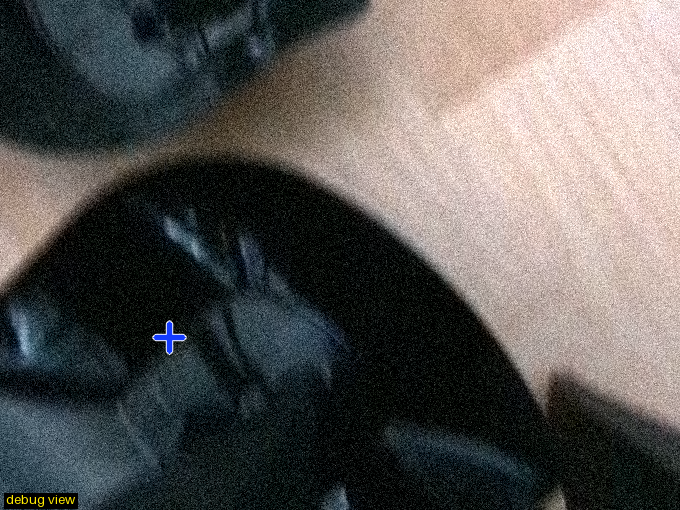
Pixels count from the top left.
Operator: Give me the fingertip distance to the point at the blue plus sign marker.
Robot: About 2.0 in.
